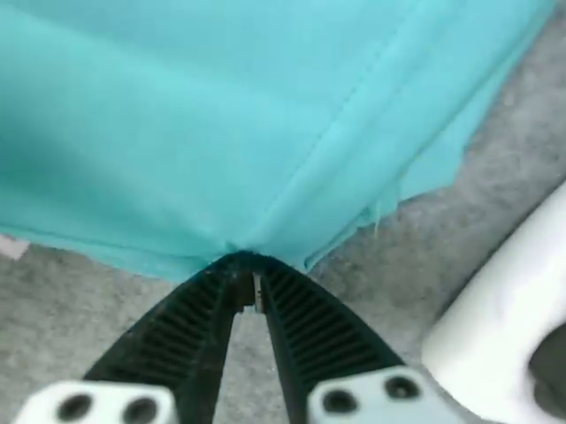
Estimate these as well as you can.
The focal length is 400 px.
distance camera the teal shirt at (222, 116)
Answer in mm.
Somewhere near 104 millimetres.
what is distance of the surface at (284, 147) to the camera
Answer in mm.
Approximately 107 millimetres.
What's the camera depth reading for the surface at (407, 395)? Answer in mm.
Depth: 79 millimetres.
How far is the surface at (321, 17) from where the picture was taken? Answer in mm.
Approximately 91 millimetres.
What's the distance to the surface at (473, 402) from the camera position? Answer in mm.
It's roughly 116 millimetres from the lens.
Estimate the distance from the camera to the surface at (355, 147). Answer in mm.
Maybe 104 millimetres.
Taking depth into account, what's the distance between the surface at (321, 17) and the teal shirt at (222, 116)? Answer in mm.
Somewhere around 34 millimetres.
